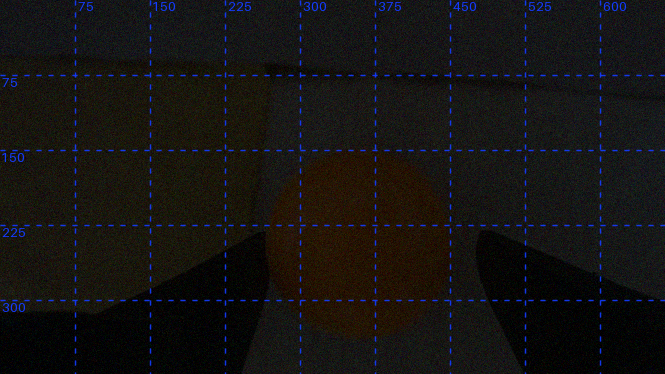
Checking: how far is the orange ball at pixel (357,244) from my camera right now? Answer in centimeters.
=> 8.3 cm.
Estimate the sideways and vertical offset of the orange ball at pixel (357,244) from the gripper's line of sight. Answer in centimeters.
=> 0.4 cm to the left, then 1.4 cm up.
